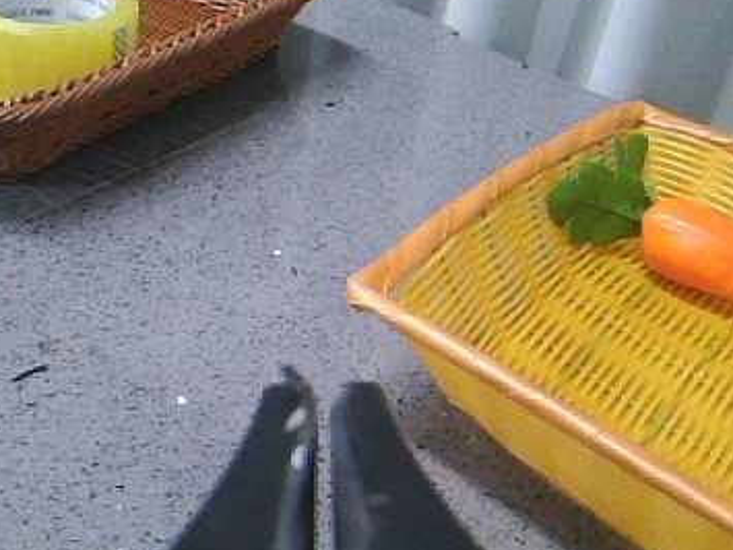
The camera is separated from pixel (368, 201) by 0.573 m.
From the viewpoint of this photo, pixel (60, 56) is 0.546 m away.
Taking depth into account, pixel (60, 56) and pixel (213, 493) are 0.502 m apart.
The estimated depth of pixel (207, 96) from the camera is 0.646 m.
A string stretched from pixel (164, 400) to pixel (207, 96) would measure 0.282 m.
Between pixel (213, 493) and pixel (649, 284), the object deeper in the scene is pixel (649, 284).
